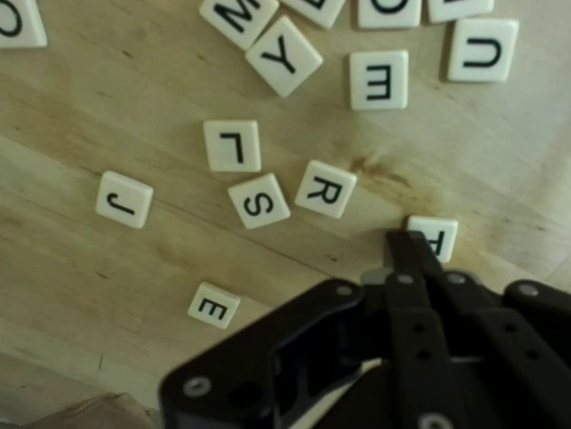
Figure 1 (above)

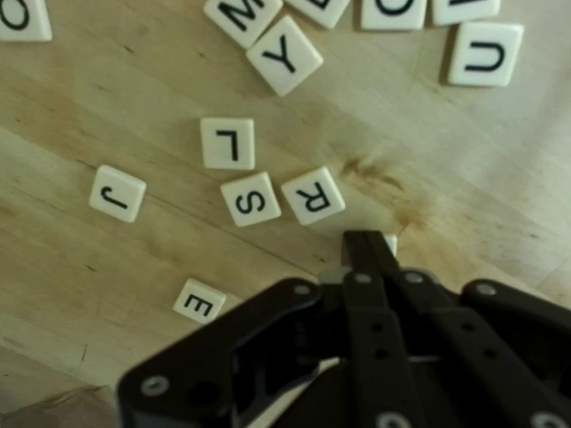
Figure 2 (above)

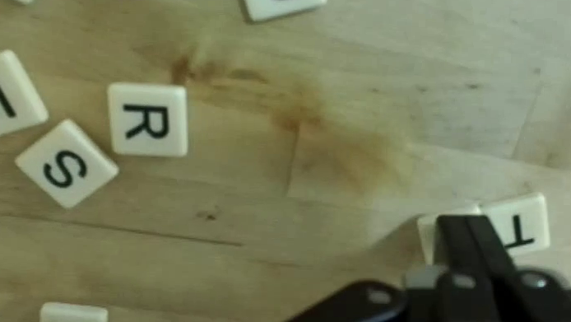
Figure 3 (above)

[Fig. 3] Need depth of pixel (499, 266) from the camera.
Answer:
The range from the camera to pixel (499, 266) is 0.131 m.
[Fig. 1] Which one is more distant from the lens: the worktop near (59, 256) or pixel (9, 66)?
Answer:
When the worktop near (59, 256) and pixel (9, 66) are compared by camera distance, the farther is the worktop near (59, 256).
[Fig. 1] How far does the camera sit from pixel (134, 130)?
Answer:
Pixel (134, 130) has a depth from the camera of 0.164 m.
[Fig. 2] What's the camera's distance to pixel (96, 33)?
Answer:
Pixel (96, 33) has a depth from the camera of 0.147 m.
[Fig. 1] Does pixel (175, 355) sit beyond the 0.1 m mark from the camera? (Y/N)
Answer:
Y
